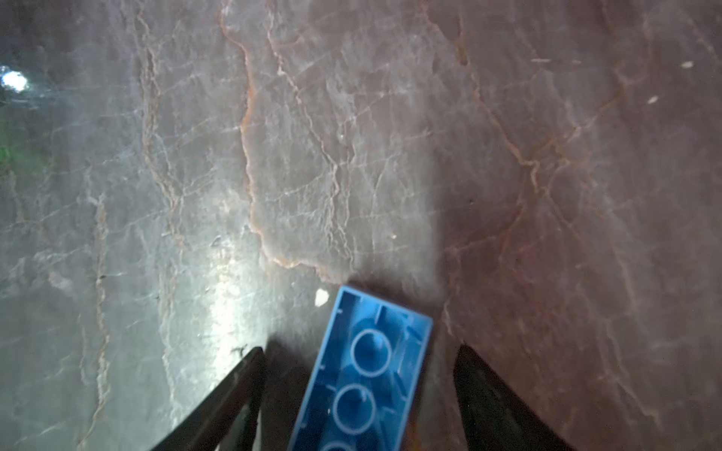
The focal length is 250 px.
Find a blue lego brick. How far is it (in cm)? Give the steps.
Pixel: (367, 368)
Endpoints: (314, 367), (412, 399)
Apparent size = √((412 − 314)² + (399 − 367)²) = 103 px
True size ≈ 3.1 cm
Distance from the camera = focal length × true size / apparent size = 250 × 3.1 / 103 = 7.5 cm
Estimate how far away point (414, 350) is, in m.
0.08
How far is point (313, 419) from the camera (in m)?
0.08
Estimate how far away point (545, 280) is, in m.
0.11
